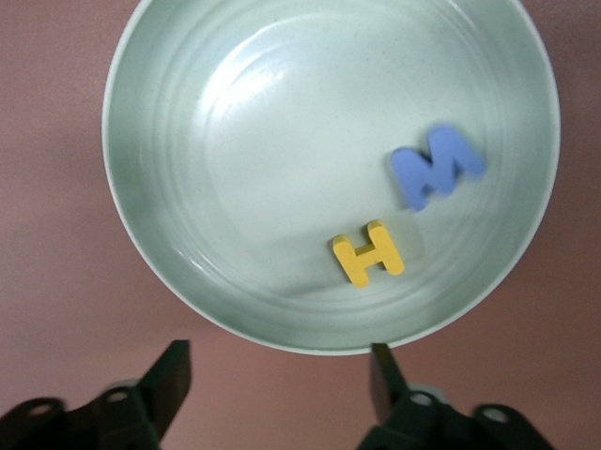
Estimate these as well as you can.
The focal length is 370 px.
How far ahead, along the approach direction, is the green plate @ <189, 225> from the gripper fingers?
A. 4.3 centimeters B. 32.0 centimeters C. 16.5 centimeters D. 8.5 centimeters
Answer: A
